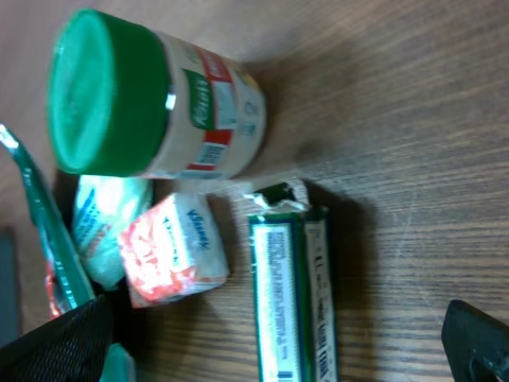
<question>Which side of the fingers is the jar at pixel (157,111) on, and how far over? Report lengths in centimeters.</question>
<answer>That's 4.6 centimeters to the left.</answer>
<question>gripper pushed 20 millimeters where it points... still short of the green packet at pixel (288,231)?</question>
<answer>Yes.</answer>
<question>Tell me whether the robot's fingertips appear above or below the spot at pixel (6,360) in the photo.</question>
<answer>The robot's fingertips appear above the spot at pixel (6,360) in the photo.</answer>
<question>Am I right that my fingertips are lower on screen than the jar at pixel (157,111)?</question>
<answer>Yes.</answer>
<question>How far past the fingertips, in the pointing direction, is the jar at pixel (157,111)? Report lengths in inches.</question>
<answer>About 2.3 inches, forward only.</answer>
